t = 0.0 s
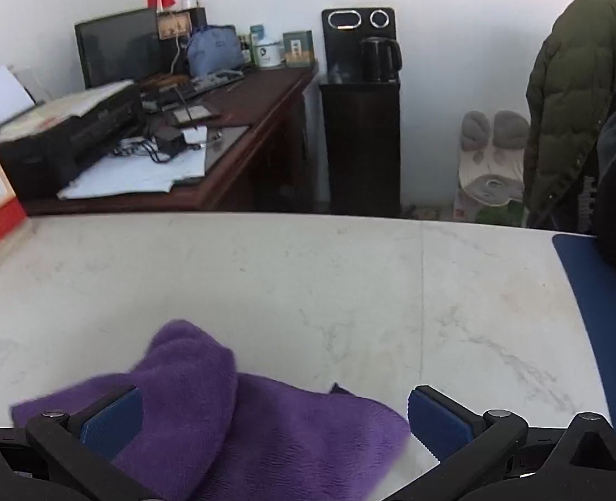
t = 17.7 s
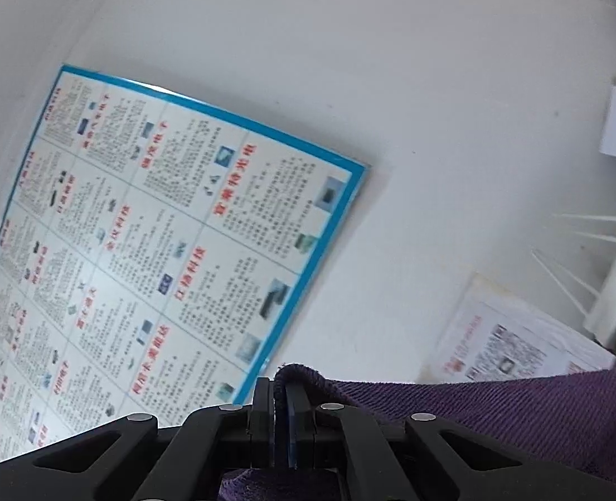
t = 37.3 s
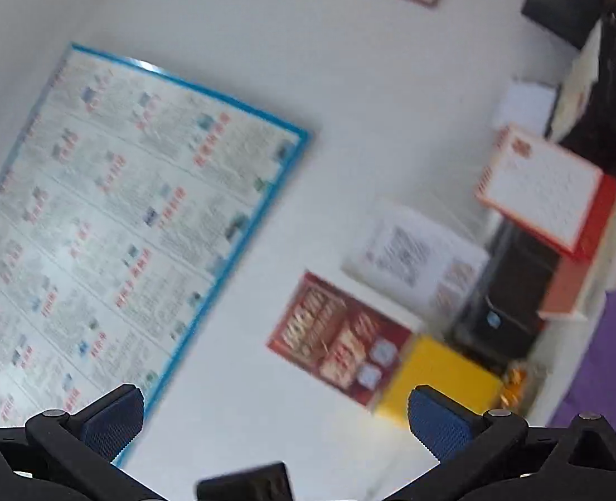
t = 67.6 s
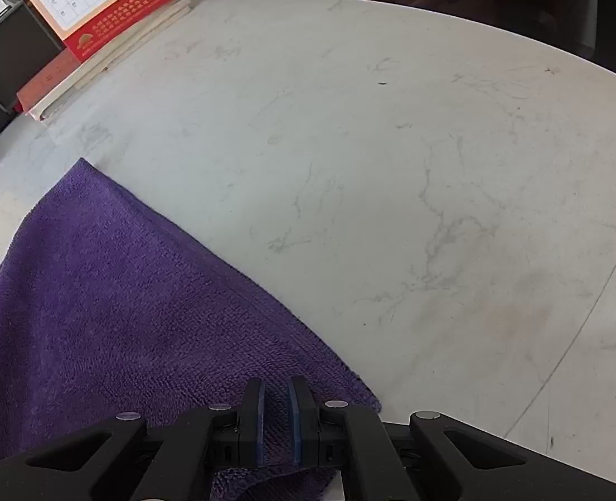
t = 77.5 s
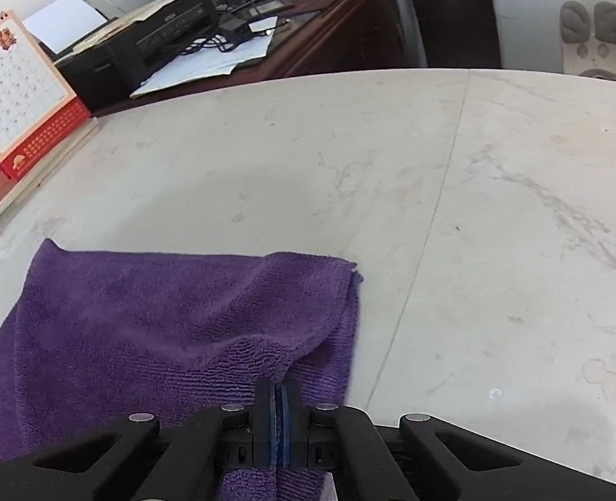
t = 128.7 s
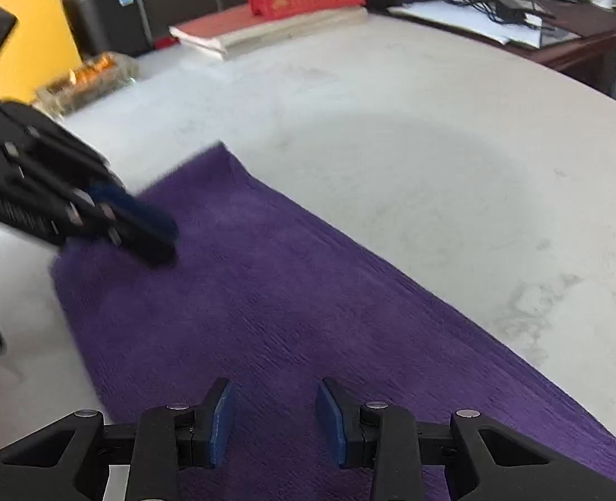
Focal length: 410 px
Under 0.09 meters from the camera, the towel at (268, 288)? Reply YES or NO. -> NO
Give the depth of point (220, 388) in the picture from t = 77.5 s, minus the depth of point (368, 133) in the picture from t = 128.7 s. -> -0.132 meters
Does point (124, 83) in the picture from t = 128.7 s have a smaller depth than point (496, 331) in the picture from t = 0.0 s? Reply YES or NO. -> NO
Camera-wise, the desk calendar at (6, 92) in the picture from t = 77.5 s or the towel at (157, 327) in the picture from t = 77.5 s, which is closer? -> the towel
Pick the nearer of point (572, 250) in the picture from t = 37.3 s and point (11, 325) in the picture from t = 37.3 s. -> point (572, 250) in the picture from t = 37.3 s
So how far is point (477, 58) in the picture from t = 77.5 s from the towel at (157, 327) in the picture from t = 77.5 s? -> about 1.585 meters
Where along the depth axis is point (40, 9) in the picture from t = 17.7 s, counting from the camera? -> about 1.198 meters
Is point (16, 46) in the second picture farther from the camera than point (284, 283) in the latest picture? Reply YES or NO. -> YES
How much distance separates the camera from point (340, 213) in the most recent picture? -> about 0.262 meters
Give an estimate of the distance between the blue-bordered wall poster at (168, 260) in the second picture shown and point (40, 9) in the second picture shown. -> about 1.235 meters
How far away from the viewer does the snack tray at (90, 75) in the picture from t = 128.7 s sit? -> about 0.497 meters
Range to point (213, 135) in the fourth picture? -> about 0.292 meters
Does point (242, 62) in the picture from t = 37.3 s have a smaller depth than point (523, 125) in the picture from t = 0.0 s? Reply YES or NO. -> YES
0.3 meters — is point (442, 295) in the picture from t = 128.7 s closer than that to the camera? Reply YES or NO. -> YES
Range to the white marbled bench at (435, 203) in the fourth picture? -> about 0.200 meters
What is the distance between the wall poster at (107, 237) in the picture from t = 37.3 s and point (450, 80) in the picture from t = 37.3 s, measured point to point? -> about 1.256 meters
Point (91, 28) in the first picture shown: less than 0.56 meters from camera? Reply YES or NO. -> NO
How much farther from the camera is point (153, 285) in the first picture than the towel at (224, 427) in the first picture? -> about 0.183 meters
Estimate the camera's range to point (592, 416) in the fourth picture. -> about 0.124 meters
